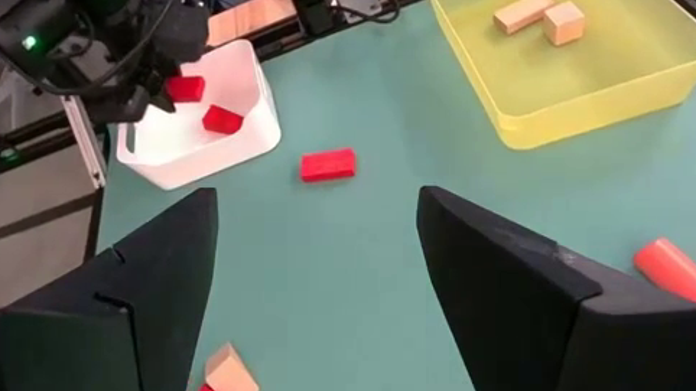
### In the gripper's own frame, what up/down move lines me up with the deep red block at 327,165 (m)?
0.166m down.

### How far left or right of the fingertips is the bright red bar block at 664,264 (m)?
0.273m right.

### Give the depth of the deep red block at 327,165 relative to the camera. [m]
Approximately 0.531m.

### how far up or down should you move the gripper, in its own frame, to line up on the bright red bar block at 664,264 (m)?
0.159m down.

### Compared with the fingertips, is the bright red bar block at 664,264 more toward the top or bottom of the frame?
Bottom.

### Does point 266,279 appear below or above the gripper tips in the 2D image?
Below.

